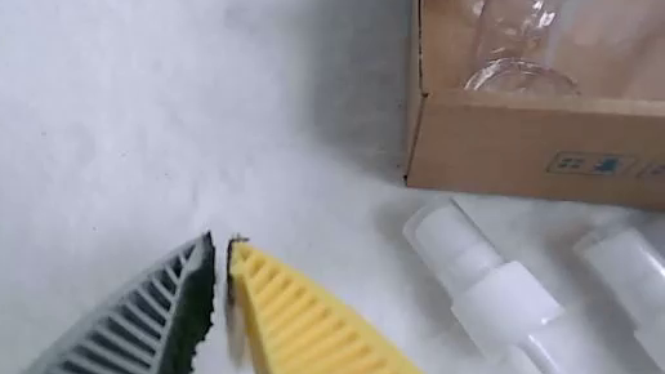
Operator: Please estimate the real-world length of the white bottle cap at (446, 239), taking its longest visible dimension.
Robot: approximately 0.024 meters
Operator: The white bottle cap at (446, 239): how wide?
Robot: approximately 0.016 meters
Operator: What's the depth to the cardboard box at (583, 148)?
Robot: approximately 0.136 meters
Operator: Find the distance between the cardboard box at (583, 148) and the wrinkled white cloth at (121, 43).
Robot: approximately 0.152 meters
